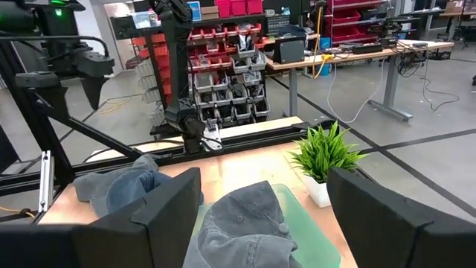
You point straight at the grey hat seen at (242, 224) after moving one centimetre left and twenty-one centimetres down.
The forward offset of the small potted plant seen at (323, 157) from the gripper's fingertips along the approach axis is twenty-nine centimetres.
The sideways correction needed to align the end effector with the small potted plant seen at (323, 157) is fourteen centimetres right.
Ignoring sideways offset, the grey hat seen at (242, 224) is ahead of the fingertips along the gripper's pointing direction by twenty-one centimetres.
